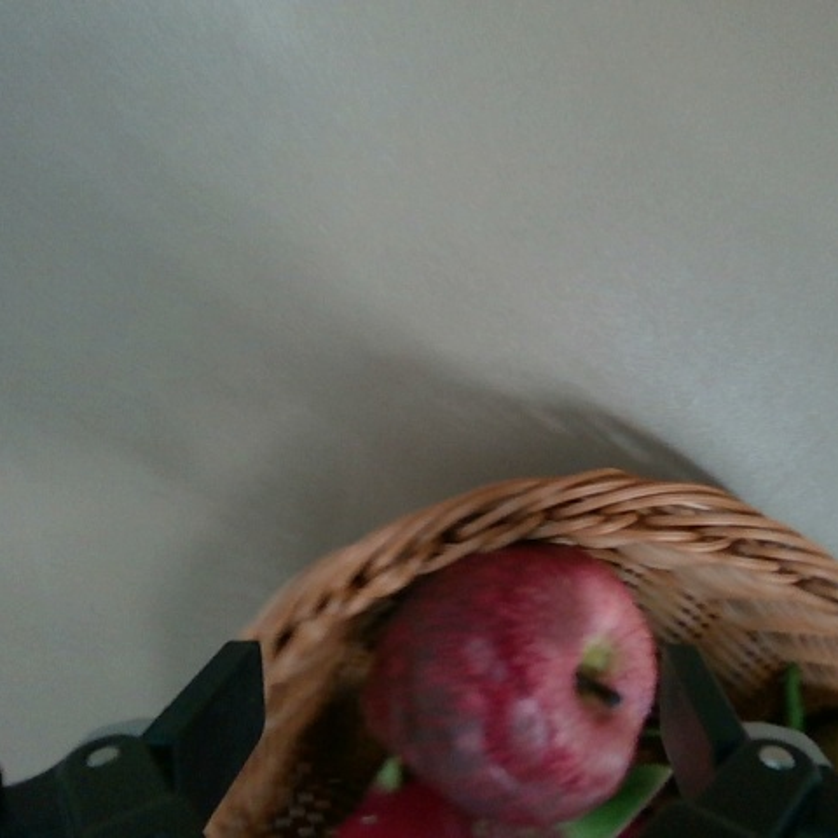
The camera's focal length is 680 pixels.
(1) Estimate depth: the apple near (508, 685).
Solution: Estimated at 6.5 inches.
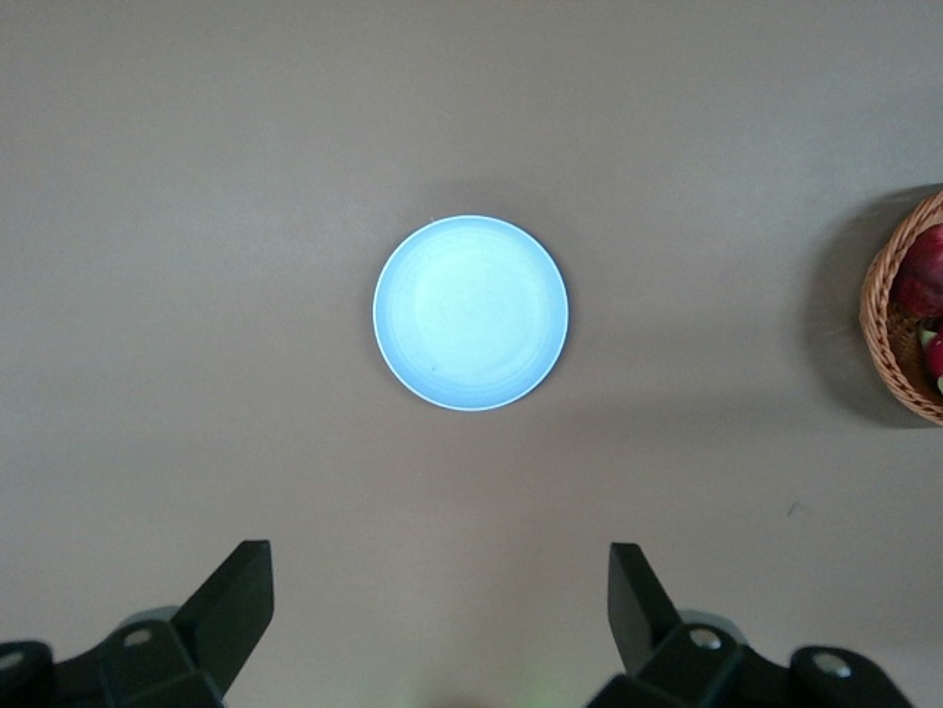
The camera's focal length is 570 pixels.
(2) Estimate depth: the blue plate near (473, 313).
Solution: Estimated at 23.6 inches.
